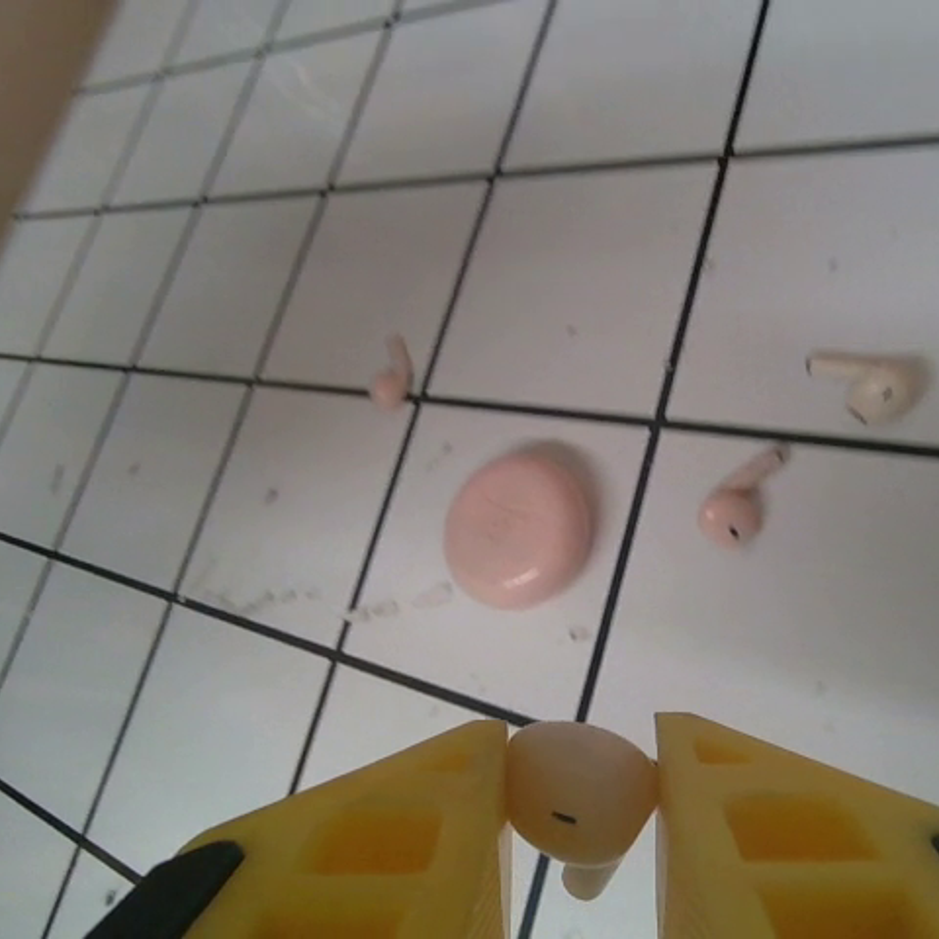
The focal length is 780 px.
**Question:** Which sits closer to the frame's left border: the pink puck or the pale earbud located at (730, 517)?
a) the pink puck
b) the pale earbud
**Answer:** a

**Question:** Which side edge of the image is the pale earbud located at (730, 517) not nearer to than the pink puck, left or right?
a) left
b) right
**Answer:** a

